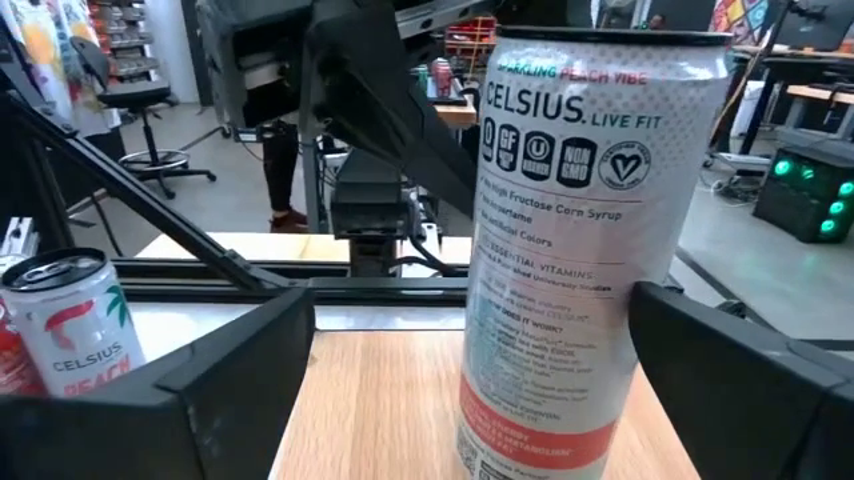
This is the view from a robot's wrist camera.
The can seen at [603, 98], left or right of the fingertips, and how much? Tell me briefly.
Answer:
Around 25 mm right.
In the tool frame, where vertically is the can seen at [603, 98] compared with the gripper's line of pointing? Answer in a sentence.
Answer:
Move 52 mm up.
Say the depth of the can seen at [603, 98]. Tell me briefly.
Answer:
Roughly 85 mm.
